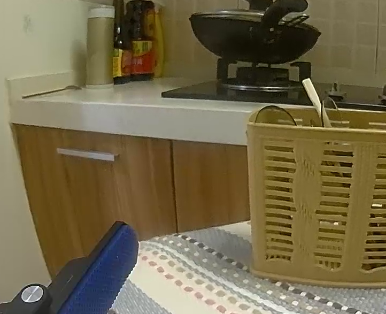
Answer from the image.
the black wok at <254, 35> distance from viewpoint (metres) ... 0.602
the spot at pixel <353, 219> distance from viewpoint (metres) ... 0.231
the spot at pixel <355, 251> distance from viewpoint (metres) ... 0.239
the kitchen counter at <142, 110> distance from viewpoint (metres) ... 0.512
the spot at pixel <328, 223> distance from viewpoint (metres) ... 0.241
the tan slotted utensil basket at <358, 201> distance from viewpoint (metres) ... 0.225
